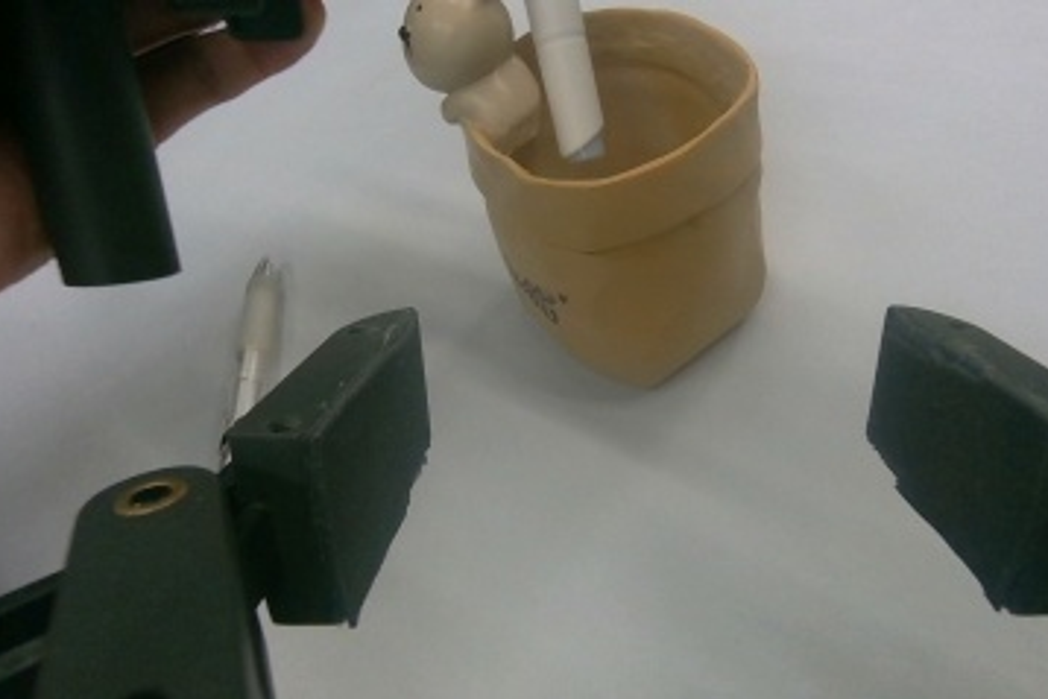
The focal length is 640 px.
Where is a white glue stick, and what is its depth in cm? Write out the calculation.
Pixel: (578, 95)
Opposite edges: (545, 83), (593, 72)
Size in pixels = √((593 − 545)² + (83 − 72)²) = 49 px
Real size ≈ 1.2 cm
Depth = focal length × real size / size in pixels = 640 × 1.2 / 49 = 15.7 cm
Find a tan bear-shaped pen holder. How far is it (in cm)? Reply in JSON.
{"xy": [624, 226], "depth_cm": 13.9}
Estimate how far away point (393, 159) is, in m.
0.295
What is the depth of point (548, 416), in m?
0.191
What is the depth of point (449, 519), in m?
0.177
